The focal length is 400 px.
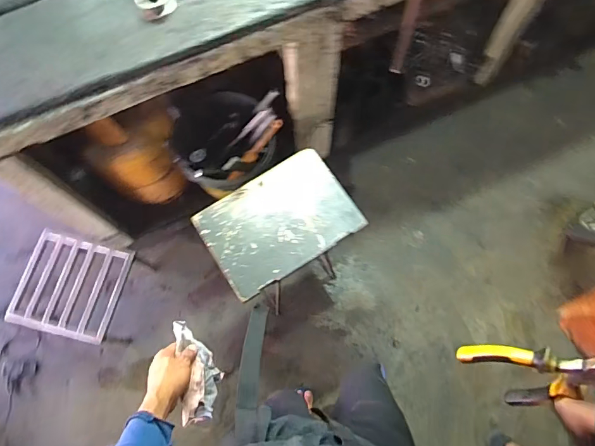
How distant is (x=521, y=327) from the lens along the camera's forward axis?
4.974ft

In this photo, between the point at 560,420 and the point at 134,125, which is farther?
the point at 560,420

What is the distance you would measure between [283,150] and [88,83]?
68.7cm

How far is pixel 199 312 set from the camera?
153.0 centimetres

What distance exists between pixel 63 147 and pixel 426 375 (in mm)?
1519

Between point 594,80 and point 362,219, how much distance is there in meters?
1.531

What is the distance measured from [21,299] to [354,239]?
1.216m

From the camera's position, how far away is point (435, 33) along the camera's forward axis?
1.594 metres

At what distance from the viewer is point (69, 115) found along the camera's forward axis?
0.890 metres

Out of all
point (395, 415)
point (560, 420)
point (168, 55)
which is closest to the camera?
point (395, 415)

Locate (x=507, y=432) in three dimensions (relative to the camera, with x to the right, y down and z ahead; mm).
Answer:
(736, 731, 1406)

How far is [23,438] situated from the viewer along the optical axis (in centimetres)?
144.9

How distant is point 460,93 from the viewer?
67.29 inches

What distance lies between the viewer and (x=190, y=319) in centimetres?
150.1

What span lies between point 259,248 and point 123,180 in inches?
23.61

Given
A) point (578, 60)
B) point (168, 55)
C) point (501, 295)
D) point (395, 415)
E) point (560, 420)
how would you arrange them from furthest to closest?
point (578, 60) > point (501, 295) > point (560, 420) > point (168, 55) > point (395, 415)

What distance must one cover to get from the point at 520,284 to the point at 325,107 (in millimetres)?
1034

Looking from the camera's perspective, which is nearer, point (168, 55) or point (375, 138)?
point (168, 55)

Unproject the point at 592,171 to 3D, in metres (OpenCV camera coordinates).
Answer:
(1.219, -0.213, 1.664)

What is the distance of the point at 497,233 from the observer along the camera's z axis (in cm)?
165.3

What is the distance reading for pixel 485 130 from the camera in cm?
170.4

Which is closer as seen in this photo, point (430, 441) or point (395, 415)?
point (395, 415)

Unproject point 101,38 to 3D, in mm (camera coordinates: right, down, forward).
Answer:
(-434, -408, 892)
